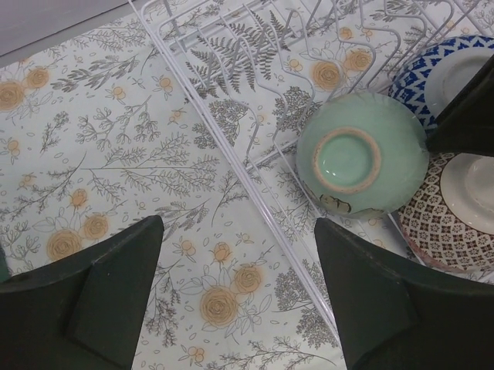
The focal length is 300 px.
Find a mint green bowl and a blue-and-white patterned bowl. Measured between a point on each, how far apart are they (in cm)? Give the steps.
Mint green bowl: pixel (363, 159), depth ≈ 23.5 cm
Blue-and-white patterned bowl: pixel (431, 79), depth ≈ 27.1 cm
Difference across the image ≈ 10.9 cm
Depth difference = 27.1 - 23.5 = 3.6 cm
Total distance = √(difference across the image² + depth difference²) = √(10.9² + 3.6²) = 11.5 cm
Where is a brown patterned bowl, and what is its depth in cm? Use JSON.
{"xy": [446, 221], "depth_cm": 24.4}
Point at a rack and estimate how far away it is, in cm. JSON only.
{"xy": [224, 53], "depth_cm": 36.5}
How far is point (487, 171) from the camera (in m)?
0.234
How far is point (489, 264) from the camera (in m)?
0.244
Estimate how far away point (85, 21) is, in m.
0.385
